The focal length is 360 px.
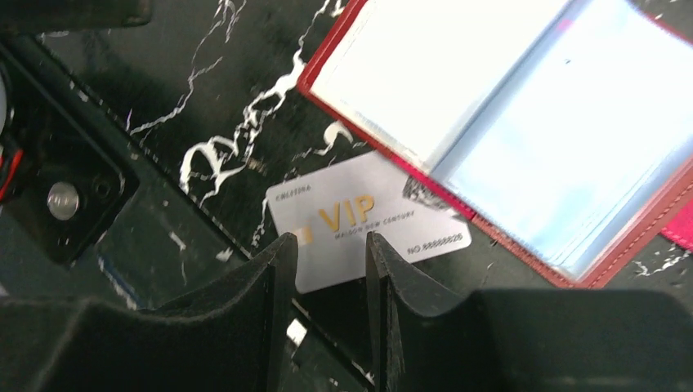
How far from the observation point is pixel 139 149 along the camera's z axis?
0.19 m

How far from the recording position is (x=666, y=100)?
129mm

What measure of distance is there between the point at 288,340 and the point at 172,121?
127 millimetres

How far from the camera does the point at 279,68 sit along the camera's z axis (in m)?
0.17

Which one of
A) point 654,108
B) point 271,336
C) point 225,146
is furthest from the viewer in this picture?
point 225,146

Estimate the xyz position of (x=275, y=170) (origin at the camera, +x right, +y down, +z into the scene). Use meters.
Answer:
(-0.035, -0.014, 0.172)

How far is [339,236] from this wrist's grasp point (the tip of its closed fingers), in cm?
1.9

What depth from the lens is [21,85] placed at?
0.630ft

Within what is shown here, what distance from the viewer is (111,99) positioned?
18.8 centimetres

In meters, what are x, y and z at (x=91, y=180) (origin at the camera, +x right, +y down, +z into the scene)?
(-0.138, -0.011, 0.189)

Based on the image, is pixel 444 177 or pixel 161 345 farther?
pixel 444 177

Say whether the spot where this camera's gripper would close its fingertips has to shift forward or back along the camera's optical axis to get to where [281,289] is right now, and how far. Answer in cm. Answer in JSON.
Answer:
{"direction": "back", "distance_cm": 3.1}

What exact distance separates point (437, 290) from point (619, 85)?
11.4 cm

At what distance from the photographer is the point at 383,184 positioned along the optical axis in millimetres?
162

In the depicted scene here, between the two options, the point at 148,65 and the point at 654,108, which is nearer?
the point at 654,108

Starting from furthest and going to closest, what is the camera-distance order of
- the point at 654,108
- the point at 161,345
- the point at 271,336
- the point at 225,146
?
1. the point at 225,146
2. the point at 654,108
3. the point at 271,336
4. the point at 161,345

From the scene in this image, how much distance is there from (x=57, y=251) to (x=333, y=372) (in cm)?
16.8

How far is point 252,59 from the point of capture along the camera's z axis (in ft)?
0.56

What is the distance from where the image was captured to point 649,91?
130 millimetres

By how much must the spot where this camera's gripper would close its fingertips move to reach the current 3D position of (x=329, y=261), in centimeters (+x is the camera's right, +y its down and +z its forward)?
(0.0, 1.2, 2.0)

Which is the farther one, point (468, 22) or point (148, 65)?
point (148, 65)

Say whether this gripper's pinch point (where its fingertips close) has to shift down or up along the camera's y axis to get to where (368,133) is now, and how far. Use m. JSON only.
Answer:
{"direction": "up", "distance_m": 0.047}

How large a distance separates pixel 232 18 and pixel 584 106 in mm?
161

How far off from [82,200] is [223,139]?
90 mm

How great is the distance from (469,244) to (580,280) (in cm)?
4.4

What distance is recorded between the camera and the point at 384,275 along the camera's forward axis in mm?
95

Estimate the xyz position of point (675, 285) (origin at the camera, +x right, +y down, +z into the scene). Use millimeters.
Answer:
(133, 35, 142)
